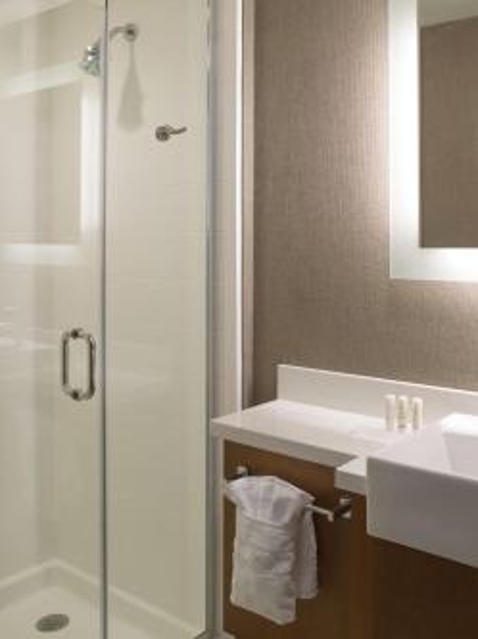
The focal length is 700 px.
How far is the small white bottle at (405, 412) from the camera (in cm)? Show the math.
Edge pixels: (403, 395), (405, 429)
Actual size ≈ 8.7 cm
Size in pixels = √((405 - 403)² + (429 - 395)²) = 34 px
Depth = focal length · actual size / size in pixels = 700 · 8.7 / 34 = 179.1 cm
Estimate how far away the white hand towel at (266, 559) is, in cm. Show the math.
Edge pixels: (272, 475), (278, 625)
Actual size ≈ 34.4 cm
Size in pixels = √((278 - 272)² + (625 - 475)²) = 150 px
Depth = focal length · actual size / size in pixels = 700 · 34.4 / 150 = 160.5 cm
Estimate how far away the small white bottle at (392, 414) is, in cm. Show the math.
Edge pixels: (392, 394), (392, 430)
Actual size ≈ 9.1 cm
Size in pixels = 430 - 394 = 36 px
Depth = focal length · actual size / size in pixels = 700 · 9.1 / 36 = 176.9 cm
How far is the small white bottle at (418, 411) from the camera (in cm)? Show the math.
Edge pixels: (417, 397), (418, 429)
Actual size ≈ 8.1 cm
Size in pixels = √((418 - 417)² + (429 - 397)²) = 32 px
Depth = focal length · actual size / size in pixels = 700 · 8.1 / 32 = 177.2 cm
